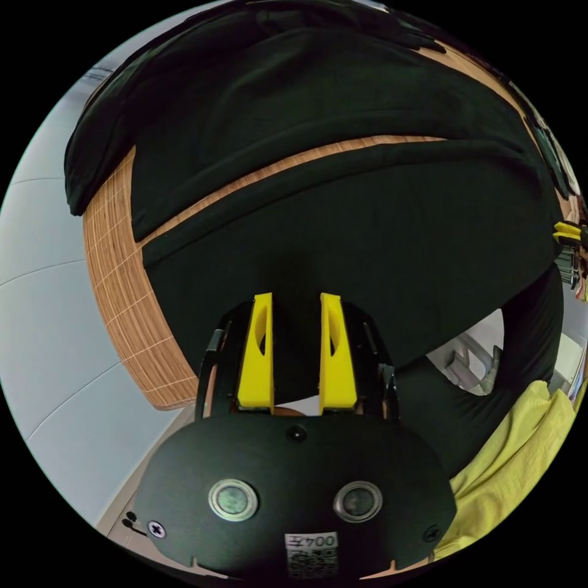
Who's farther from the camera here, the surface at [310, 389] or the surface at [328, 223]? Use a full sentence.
Seen from the camera, of the surface at [310, 389] and the surface at [328, 223] the further one is the surface at [310, 389].
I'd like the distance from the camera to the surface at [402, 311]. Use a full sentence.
The picture puts the surface at [402, 311] at a depth of 18 cm.
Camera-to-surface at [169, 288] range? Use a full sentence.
Seen from the camera, the surface at [169, 288] lies at a depth of 20 cm.
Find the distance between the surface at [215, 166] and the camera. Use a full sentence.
The depth of the surface at [215, 166] is 16 cm.
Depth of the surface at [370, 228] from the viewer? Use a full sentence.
The distance between the lens and the surface at [370, 228] is 17 cm.
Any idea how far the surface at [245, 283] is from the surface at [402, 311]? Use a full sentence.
A straight line from the surface at [245, 283] to the surface at [402, 311] would be 19 cm long.
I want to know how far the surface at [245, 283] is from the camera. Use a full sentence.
Looking through the camera, the surface at [245, 283] is about 19 cm away.
